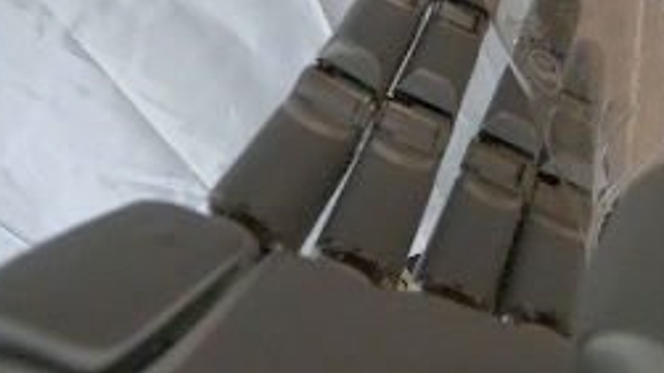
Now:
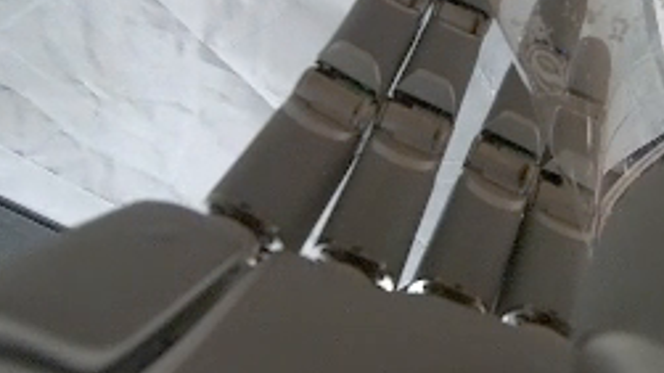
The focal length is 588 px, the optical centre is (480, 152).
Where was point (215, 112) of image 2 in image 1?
[70, 103]
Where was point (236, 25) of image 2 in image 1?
[109, 21]
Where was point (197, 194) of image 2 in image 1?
[35, 184]
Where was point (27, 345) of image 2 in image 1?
on the gripper
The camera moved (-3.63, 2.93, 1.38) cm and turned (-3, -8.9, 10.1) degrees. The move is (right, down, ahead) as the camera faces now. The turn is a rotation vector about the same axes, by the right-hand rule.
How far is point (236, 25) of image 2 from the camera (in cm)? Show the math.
Match in image 1: (109, 21)
Lens distortion: small, but non-square pixels can throw off triangulation
Estimated depth ≈ 62.6 cm
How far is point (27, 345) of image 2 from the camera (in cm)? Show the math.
Match in image 1: it moves with the camera, so can't triangulate
Estimated depth ≈ 5.5 cm
